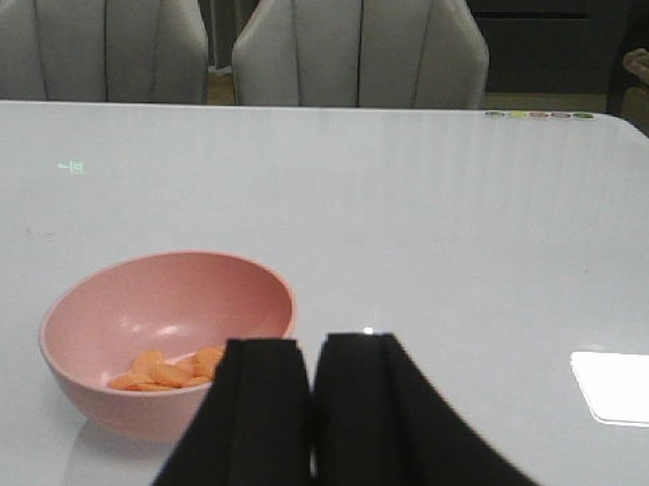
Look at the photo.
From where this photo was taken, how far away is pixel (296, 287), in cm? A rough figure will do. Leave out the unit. 49
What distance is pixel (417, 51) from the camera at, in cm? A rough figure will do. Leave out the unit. 124
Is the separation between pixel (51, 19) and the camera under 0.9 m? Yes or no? No.
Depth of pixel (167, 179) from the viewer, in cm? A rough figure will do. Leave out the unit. 67
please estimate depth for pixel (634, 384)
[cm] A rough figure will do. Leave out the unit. 41
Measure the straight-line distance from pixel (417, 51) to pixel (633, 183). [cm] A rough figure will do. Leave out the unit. 66
